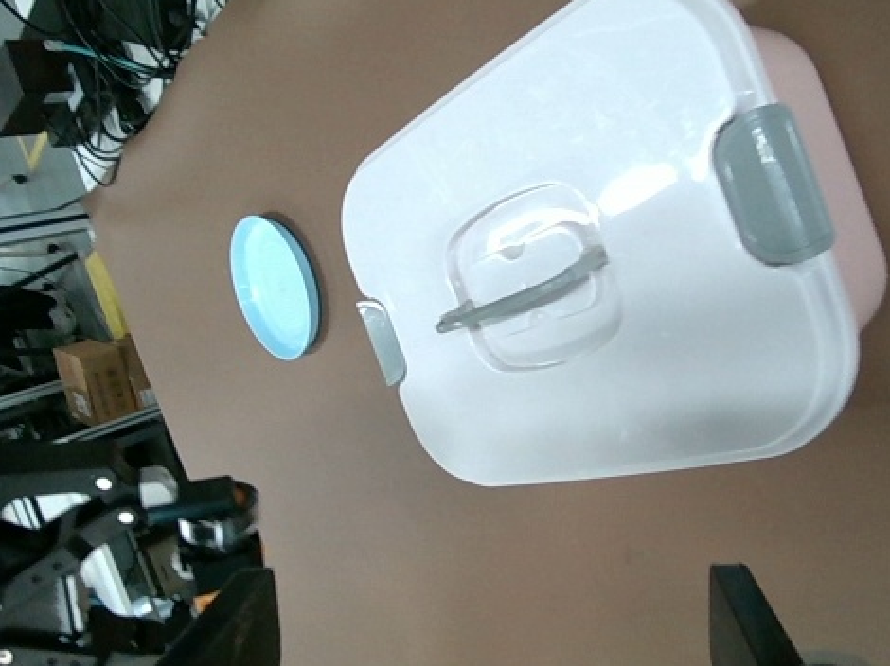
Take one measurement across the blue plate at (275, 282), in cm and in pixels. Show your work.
Actual size ≈ 18.3 cm
Edges: (251, 215), (299, 357)
Size in the image = √((299 − 251)² + (357 − 215)²) = 150 px
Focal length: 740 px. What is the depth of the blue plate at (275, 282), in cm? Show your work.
Depth = focal length × actual size ÷ size in the image = 740 × 18.3 ÷ 150 = 90.3 cm
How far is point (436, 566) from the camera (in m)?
0.86
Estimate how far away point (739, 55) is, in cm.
30.4
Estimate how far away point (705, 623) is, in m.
0.60
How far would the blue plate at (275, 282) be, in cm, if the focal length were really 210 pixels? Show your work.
Depth = focal length × actual size ÷ size in the image = 210 × 18.3 ÷ 150 = 25.6 cm
